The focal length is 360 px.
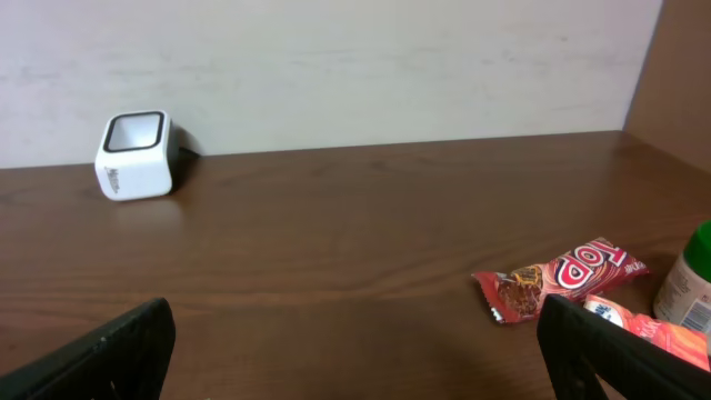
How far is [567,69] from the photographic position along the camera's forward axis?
57.2 cm

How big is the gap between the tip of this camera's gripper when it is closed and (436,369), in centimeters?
20.2

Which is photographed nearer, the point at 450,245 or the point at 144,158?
the point at 450,245

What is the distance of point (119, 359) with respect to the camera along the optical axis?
71mm

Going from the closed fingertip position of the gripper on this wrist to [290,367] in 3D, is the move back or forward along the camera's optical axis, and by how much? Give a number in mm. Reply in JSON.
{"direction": "forward", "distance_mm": 175}

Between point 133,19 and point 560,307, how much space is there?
0.598 m

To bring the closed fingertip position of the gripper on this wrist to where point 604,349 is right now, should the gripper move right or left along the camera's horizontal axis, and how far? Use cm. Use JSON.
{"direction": "right", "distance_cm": 5.0}

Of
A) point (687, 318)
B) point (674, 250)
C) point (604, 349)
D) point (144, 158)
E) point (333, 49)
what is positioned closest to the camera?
point (604, 349)

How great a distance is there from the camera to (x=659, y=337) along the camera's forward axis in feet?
0.815

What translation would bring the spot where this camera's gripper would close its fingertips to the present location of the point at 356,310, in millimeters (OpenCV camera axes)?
(3, 63, 220)

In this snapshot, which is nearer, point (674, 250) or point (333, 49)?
point (674, 250)

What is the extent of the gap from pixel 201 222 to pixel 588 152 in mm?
575

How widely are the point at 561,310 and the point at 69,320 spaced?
0.386 m

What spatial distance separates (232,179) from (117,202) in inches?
6.05

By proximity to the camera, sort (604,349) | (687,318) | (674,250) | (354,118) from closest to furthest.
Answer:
(604,349) < (687,318) < (674,250) < (354,118)

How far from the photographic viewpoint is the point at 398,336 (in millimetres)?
291

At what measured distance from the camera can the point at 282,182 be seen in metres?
0.516

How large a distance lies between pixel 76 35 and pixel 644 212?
2.530 feet

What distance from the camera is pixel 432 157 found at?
56.5cm

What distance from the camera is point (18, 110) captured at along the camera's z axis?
1.790 ft

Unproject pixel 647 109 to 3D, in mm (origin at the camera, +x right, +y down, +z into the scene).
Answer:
(480, -145, 581)

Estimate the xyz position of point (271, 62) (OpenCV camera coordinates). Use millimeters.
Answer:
(-119, -201, 532)

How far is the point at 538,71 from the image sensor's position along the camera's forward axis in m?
0.568

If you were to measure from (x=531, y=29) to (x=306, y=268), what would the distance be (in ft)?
1.584

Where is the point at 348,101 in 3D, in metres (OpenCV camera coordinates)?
(-0.006, -0.153, 0.570)

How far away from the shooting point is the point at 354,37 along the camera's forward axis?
20.49 inches

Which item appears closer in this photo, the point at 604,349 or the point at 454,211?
the point at 604,349
